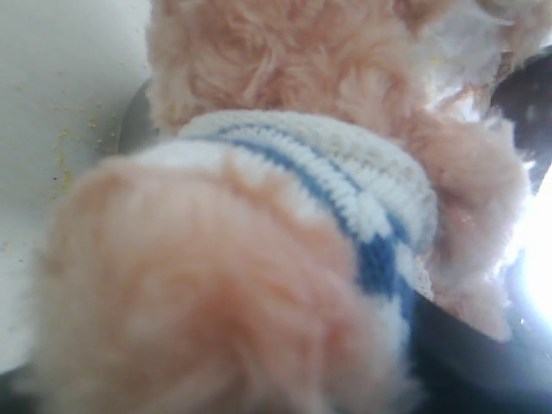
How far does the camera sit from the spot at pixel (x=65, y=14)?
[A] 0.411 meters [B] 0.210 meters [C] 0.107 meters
B
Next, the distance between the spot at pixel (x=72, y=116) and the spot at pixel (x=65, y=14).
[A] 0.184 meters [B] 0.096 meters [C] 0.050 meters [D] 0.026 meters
C
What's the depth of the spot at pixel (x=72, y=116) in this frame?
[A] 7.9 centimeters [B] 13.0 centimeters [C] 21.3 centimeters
C
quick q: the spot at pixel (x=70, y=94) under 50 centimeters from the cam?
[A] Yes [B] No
A
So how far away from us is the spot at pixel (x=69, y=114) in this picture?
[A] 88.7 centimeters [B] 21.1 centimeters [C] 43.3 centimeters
B
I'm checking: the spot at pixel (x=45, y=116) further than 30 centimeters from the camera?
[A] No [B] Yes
A
